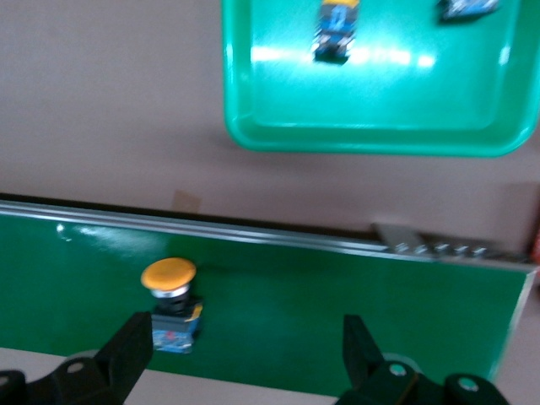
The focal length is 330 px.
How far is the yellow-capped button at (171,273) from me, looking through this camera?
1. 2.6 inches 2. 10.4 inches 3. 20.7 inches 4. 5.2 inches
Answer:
2
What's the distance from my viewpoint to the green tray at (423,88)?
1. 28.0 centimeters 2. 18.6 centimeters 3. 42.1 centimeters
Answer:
1
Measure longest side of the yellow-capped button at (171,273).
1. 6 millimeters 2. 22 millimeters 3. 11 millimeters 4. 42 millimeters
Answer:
4
